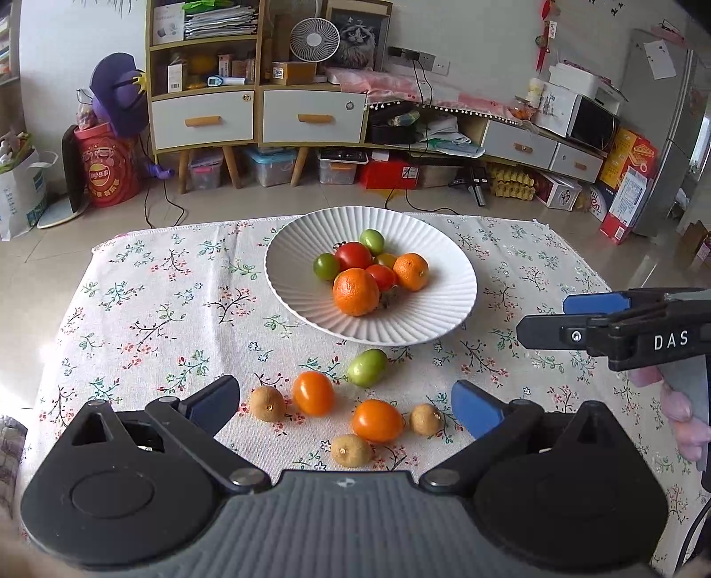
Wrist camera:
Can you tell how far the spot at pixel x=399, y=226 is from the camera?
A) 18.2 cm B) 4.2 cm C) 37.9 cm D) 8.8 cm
C)
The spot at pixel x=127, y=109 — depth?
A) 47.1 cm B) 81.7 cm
B)
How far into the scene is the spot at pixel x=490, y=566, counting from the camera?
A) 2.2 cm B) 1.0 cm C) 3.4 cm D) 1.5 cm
C)
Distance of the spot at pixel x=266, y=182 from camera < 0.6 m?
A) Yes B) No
B)
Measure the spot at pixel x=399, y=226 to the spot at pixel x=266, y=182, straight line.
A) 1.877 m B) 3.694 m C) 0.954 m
C)
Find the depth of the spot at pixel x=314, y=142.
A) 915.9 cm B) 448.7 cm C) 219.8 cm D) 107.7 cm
D)
